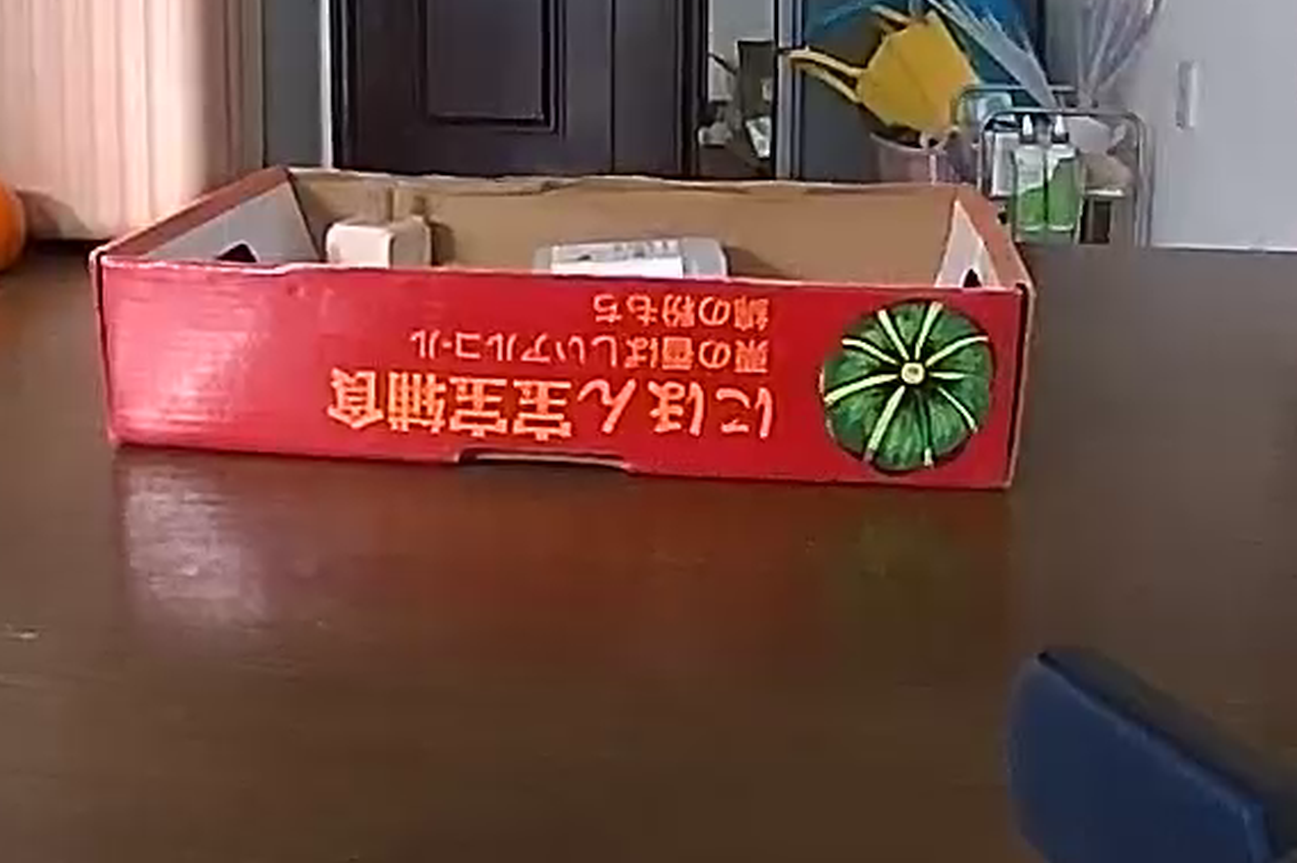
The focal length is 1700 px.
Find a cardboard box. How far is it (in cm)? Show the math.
Pixel: (859, 343)
Edges: (102, 313), (1026, 340)
Size in the image = √((1026 - 102)² + (340 - 313)²) = 924 px
Real size ≈ 31.9 cm
Depth = focal length · real size / size in the image = 1700 · 31.9 / 924 = 58.7 cm
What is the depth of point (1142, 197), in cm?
236.8
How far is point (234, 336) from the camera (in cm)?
59.0
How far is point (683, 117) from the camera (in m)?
5.210
